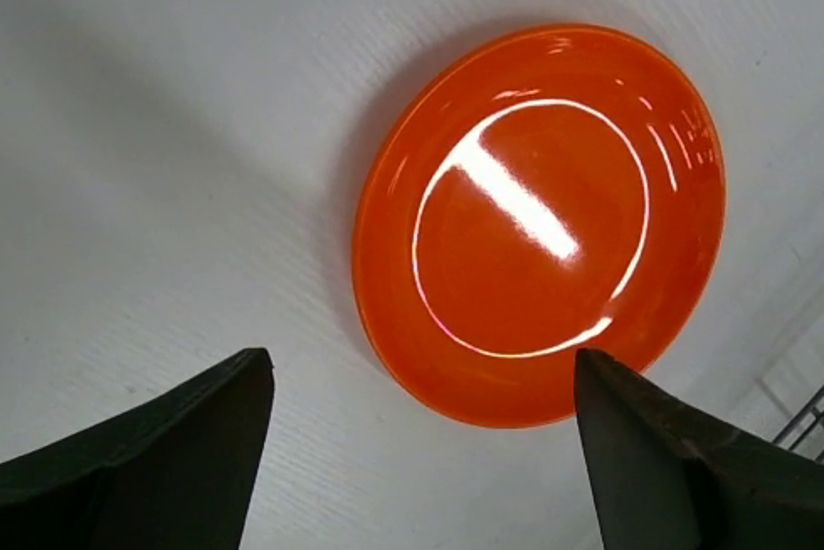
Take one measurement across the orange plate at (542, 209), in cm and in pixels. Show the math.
Physical size ≈ 14.9 cm
Edge pixels: (366, 329), (709, 116)
Apparent size = sqrt((709 - 366)^2 + (329 - 116)^2) = 404 px
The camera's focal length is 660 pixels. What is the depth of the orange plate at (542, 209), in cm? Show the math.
Depth = focal length * physical size / apparent size = 660 * 14.9 / 404 = 24.3 cm
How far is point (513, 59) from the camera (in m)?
0.216
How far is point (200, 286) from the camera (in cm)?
21.6
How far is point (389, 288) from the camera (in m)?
0.231
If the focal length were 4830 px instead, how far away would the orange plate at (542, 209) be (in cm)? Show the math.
Depth = focal length * physical size / apparent size = 4830 * 14.9 / 404 = 178.1 cm
